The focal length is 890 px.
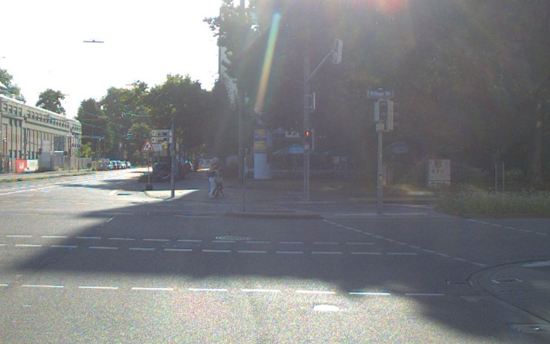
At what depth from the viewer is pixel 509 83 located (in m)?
52.5

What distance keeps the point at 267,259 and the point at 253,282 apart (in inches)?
114

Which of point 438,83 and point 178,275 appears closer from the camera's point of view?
point 178,275

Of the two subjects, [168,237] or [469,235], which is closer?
[168,237]

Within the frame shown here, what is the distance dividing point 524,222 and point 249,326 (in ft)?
51.8

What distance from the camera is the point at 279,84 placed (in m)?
46.0

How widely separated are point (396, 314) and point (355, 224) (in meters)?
12.7

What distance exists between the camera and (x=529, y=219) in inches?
934

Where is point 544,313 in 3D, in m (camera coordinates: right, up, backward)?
(3.02, -1.50, -10.07)

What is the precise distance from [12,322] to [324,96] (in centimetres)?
3669

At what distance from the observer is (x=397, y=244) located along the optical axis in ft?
58.4

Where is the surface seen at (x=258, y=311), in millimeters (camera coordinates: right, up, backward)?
(-189, -1463, -9714)

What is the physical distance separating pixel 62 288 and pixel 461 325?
16.1ft

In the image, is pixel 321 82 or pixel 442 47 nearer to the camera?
pixel 442 47

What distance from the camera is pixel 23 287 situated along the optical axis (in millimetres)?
11030

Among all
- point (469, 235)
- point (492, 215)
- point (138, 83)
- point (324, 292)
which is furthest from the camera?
point (138, 83)

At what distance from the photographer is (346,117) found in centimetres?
4756

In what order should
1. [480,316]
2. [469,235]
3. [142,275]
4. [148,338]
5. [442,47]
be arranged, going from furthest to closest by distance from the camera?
[442,47] → [469,235] → [142,275] → [480,316] → [148,338]

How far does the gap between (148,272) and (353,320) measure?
14.7 ft

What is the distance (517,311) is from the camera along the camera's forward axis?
10.2 metres

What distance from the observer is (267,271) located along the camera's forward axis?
13.3 meters

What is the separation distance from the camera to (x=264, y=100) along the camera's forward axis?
49.8m

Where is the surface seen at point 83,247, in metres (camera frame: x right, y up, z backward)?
(-3.51, -1.31, -16.13)
